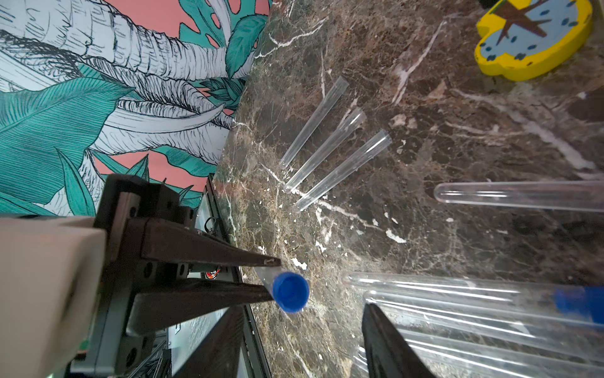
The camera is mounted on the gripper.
Query: Is the test tube near x=380, y=140 on the gripper's right or left side? Return JSON.
Result: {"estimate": "right"}
Query: what's the forward distance to the yellow tree block from the fingertips along the approach axis
Report lengths in mm. Return JSON.
Result: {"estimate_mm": 93}
Query: Is the yellow tree block right of the gripper or left of it? Return JSON.
Result: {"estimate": "right"}
Query: Measured only along the gripper's pointing direction, how far away from the fingertips is the blue stopper near x=290, y=285, in mm? Return JSON.
Result: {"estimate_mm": 8}
Query: Lining up with the blue stopper near x=290, y=285 — what's the left/right and up/down move for the gripper, in mm? Return JSON. Positive means right and down.
Result: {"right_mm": -5, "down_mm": -9}
